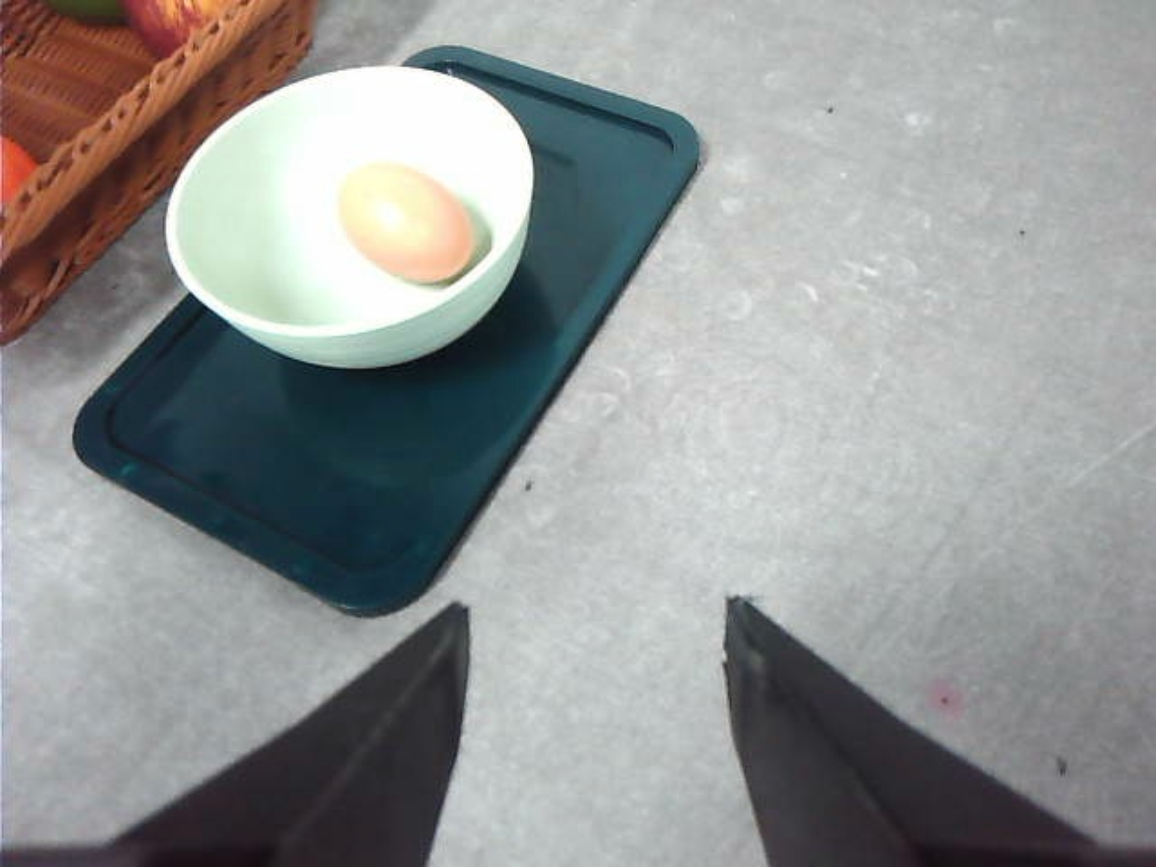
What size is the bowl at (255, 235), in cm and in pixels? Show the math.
Actual span ≈ 12.8 cm
Edges: (167, 217), (528, 217)
Span in the image = 528 − 167 = 361 px
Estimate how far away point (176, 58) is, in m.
0.341
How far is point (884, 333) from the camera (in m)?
0.332
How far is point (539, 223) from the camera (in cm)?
36.5
